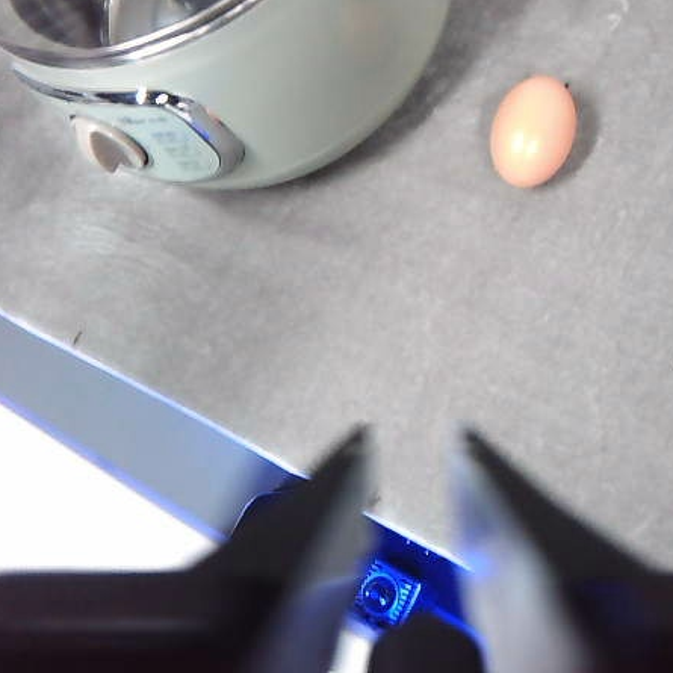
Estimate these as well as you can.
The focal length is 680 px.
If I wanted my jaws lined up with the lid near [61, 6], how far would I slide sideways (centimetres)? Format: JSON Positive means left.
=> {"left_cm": 20.1}
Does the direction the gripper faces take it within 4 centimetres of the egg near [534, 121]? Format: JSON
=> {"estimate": false}
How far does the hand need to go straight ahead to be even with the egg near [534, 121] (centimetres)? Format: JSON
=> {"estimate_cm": 23.9}
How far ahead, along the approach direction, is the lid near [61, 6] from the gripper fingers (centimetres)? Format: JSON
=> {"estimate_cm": 31.3}
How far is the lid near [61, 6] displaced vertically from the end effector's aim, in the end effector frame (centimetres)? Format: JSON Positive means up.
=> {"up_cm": 9.1}
